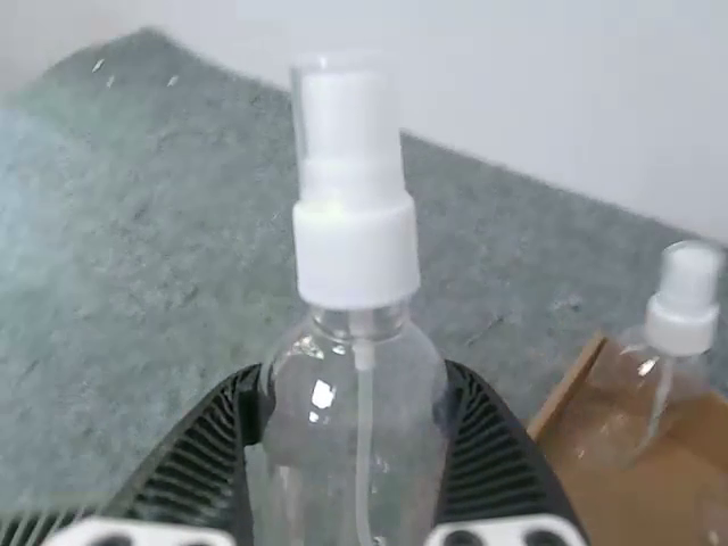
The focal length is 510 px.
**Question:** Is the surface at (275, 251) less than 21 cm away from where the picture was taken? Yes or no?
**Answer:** no

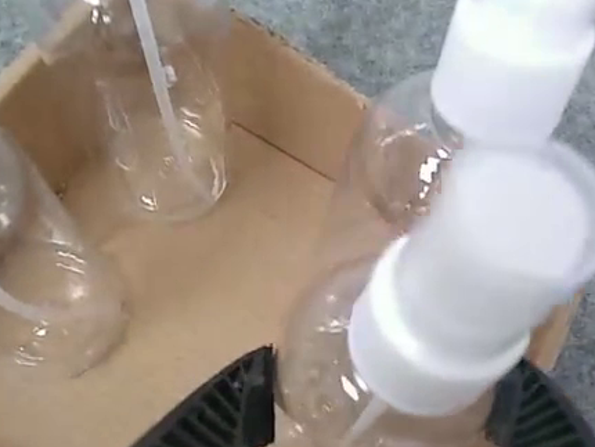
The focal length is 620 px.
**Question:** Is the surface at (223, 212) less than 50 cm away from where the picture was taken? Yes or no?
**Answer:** yes

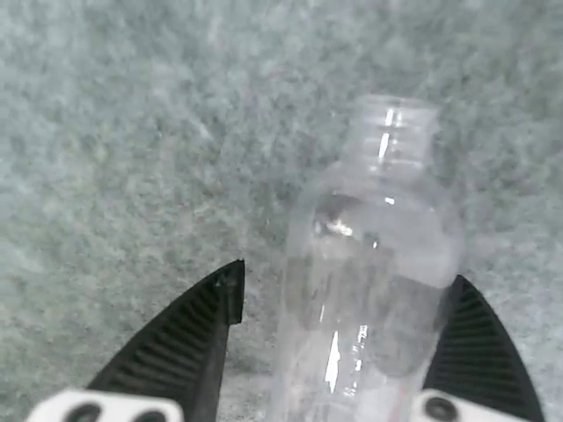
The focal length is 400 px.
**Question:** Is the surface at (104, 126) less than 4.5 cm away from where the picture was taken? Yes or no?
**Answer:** no

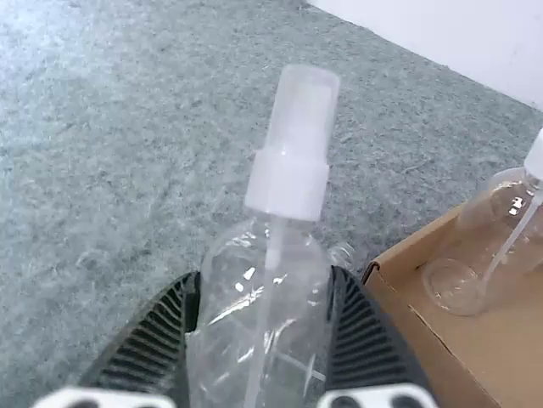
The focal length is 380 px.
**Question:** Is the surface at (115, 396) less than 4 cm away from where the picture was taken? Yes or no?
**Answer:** no

